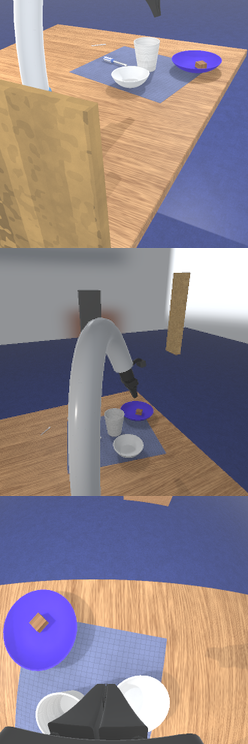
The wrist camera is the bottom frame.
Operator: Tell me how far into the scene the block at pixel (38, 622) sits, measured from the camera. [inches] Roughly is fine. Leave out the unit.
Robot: 12
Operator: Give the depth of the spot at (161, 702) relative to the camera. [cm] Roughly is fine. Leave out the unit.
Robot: 29
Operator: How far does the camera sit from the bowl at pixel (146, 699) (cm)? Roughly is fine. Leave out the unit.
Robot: 31
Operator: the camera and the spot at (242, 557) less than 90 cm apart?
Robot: no
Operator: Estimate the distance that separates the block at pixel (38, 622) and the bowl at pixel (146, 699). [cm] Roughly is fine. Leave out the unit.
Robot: 28
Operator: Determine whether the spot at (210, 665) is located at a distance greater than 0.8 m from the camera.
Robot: no
